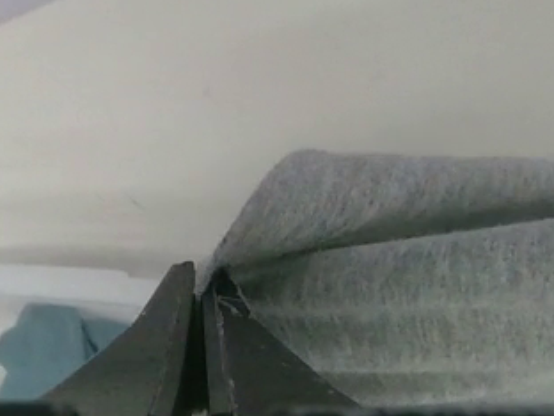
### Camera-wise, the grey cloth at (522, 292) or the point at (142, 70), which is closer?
The grey cloth at (522, 292)

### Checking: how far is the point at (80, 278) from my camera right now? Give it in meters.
About 0.372m

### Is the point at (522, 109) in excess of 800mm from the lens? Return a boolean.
False

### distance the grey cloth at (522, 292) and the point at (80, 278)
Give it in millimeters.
About 241mm

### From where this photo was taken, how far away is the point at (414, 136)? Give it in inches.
About 16.8in

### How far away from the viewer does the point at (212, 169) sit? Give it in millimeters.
About 468mm

